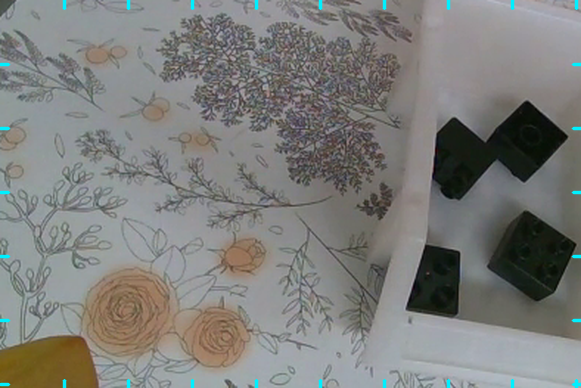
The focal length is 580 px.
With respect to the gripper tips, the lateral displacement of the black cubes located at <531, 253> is 7.9 centimetres right.
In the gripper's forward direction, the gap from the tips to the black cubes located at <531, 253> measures 16.6 centimetres.
